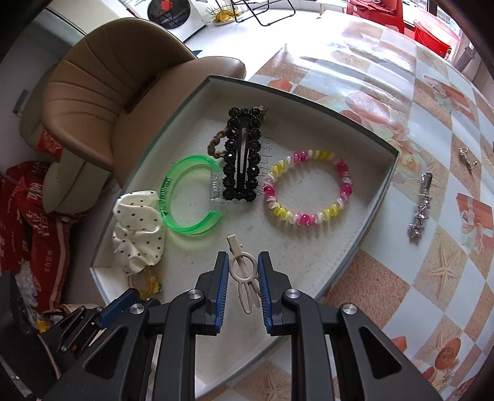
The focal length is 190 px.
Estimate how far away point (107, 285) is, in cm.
18.8
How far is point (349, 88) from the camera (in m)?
0.15
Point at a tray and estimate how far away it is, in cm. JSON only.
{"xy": [314, 255], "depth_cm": 13.8}
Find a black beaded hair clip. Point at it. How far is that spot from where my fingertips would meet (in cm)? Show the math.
Where the fingertips would meet: pixel (243, 263), depth ≈ 12.9 cm
Black beaded hair clip: pixel (244, 123), depth ≈ 14.6 cm
Forward = object depth - fingertip depth = 14.6 - 12.9 = 1.7 cm
Right of the fingertips ≈ 0.1 cm
Down from the fingertips ≈ -10.9 cm
Distance = √(forward² + right² + down²) = √(1.7² + 0.1² + (-10.9)²) = 11.0 cm
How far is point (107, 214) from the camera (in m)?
1.09
